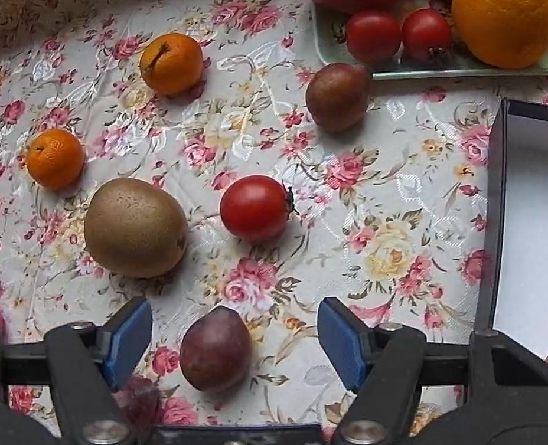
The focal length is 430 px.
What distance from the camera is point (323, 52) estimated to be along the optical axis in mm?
257

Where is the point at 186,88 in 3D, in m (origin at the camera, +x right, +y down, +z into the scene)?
(-0.058, -0.090, 0.282)

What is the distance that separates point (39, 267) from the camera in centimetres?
25.7

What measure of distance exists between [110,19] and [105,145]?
12.9 centimetres

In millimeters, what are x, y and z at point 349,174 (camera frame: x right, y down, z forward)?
(42, -26, 240)

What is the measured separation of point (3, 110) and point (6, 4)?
11.0cm

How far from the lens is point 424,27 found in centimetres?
22.8

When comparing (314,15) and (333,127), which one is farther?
(314,15)

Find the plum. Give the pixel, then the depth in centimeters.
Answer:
[140,398], 20.1 centimeters

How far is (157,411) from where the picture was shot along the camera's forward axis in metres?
0.217

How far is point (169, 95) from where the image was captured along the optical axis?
28.3cm

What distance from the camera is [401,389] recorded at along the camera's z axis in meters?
0.071

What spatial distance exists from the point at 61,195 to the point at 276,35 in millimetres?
183

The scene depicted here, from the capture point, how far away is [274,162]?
25.1cm

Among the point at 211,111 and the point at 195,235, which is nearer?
the point at 195,235

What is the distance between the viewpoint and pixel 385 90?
25.3 cm

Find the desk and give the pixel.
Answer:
[373, 195]

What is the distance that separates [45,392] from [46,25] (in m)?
0.316

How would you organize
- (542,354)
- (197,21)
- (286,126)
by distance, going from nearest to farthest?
(542,354), (286,126), (197,21)

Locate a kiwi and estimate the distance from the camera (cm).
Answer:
(135, 227), 21.0 cm
